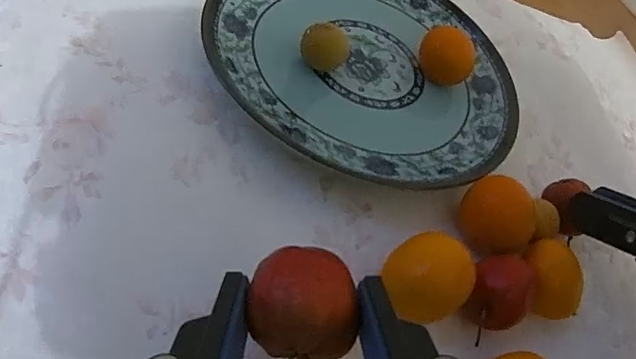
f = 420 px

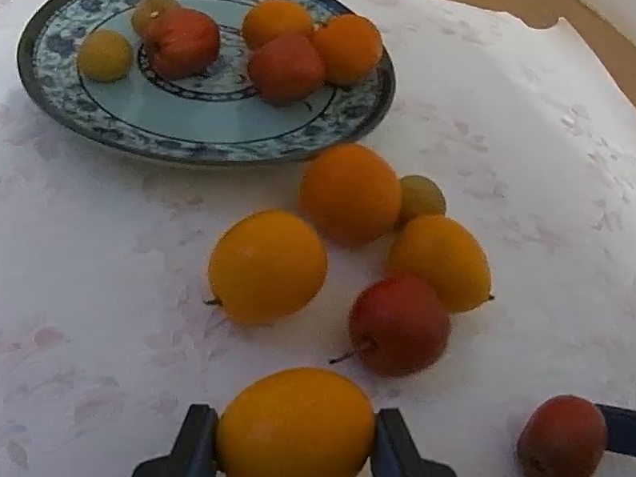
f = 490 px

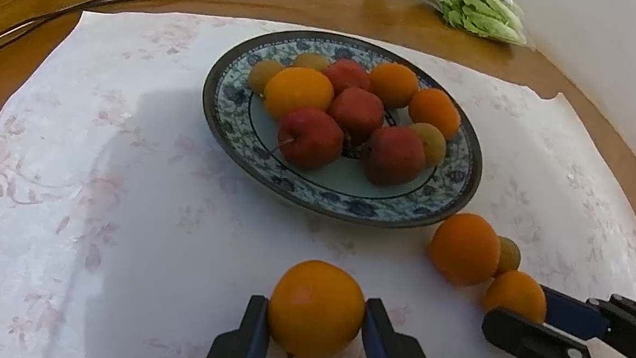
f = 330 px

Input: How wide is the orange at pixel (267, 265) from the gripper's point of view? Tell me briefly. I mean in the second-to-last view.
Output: Best guess: 3.6 centimetres.
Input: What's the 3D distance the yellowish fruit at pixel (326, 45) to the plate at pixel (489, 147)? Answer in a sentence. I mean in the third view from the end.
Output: I'd say 9.5 centimetres.
